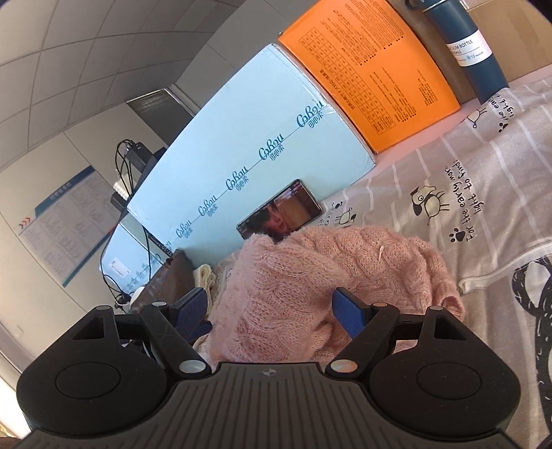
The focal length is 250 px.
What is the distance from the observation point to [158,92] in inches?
138.61

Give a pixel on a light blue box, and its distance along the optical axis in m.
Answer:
(248, 145), 0.422 m

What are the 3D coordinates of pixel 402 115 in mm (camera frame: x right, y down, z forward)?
(233, -197, 369)

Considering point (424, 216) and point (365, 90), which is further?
point (365, 90)

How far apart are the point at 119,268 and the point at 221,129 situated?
0.642 m

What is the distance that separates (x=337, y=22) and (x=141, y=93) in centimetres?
390.2

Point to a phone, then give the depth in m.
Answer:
[279, 214], 0.460 m

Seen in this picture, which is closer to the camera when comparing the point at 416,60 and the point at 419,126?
the point at 416,60

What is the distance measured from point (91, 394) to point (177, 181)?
0.478m

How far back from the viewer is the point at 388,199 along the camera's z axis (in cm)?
30.5

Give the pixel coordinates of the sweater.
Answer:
[328,276]

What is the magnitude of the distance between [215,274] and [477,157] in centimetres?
51.4

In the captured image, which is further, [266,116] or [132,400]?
[266,116]

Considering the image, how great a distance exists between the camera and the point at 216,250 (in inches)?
21.49

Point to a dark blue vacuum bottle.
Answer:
(472, 51)

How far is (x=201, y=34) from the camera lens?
115.01 inches

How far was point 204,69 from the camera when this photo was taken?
11.720 ft

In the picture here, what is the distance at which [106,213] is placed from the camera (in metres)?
2.302

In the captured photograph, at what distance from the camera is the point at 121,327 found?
7.8 cm

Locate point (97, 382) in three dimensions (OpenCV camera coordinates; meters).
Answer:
(-0.041, 0.037, 0.044)

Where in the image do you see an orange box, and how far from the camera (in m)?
(372,69), 0.338 m

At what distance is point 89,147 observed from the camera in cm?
236.9
